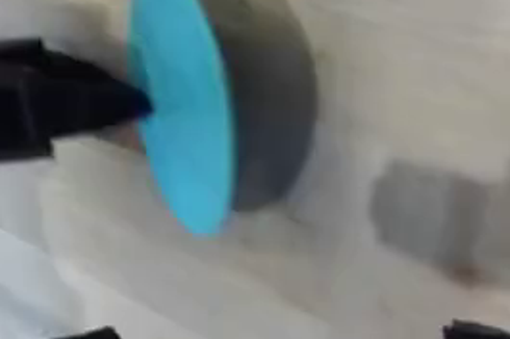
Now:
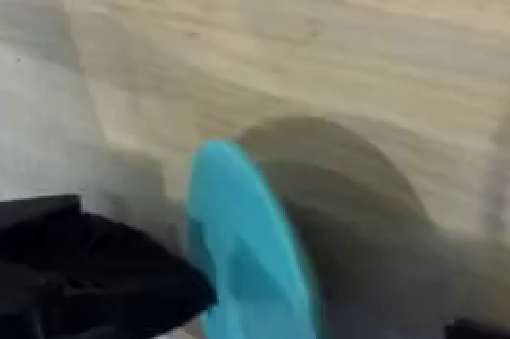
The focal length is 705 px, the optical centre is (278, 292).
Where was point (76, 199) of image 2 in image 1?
[40, 40]
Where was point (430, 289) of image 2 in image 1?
[308, 78]
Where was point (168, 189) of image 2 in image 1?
[113, 29]
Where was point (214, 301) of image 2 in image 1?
[151, 112]
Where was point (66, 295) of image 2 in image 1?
[50, 81]
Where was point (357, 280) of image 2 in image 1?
[259, 80]
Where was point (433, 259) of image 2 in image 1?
[310, 55]
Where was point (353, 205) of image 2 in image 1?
[256, 22]
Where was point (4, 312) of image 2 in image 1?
[6, 87]
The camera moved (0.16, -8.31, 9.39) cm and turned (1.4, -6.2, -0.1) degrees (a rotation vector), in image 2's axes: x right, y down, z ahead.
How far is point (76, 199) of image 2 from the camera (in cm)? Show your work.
Same point in image 1: (40, 40)
Lens distortion: small
Corrected for the turn = (40, 40) rotated by (-1.4, 6.2, 0.1) degrees = (124, 66)
Parallax in y = 66 - 199 = -133 px
Pixels from centre = 66 - 292 = -226 px
Depth = (focal length * move down - pixels from centre * move ahead) / parallax = (705 * (-8.31) - (-226) * 9.39) / (-133) = (-5858.55 - (-2122.14)) / (-133) = -3736.41 / (-133) = 28.1 cm
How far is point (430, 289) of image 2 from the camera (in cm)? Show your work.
Same point in image 1: (308, 78)
Lens distortion: small
Corrected for the turn = (308, 78) rotated by (-1.4, 6.2, 0.1) degrees = (385, 95)
Parallax in y = 95 - 289 = -194 px
Pixels from centre = 95 - 292 = -197 px
Depth = (focal length * move down - pixels from centre * move ahead) / parallax = (705 * (-8.31) - (-197) * 9.39) / (-194) = (-5858.55 - (-1849.83)) / (-194) = -4008.72 / (-194) = 20.7 cm
